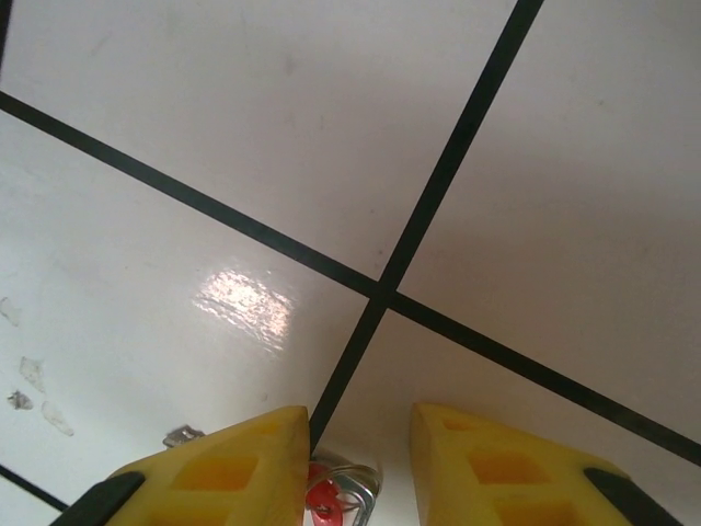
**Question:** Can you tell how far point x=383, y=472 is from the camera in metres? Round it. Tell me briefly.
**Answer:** Roughly 0.10 m.

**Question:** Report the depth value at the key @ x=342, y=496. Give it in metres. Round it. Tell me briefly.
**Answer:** Around 0.10 m.

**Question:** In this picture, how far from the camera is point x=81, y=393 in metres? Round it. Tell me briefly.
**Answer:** About 0.11 m.

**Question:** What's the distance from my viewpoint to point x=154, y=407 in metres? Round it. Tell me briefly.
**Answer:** 0.11 m, roughly.

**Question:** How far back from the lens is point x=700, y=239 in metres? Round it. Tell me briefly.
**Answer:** Roughly 0.07 m from the viewpoint.

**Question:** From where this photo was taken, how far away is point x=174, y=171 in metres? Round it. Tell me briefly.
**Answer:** Roughly 0.09 m.

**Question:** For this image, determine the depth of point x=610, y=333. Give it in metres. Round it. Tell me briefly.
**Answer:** Point x=610, y=333 sits about 0.08 m away.

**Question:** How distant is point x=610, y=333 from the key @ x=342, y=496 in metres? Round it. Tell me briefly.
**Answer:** 0.07 m or so.

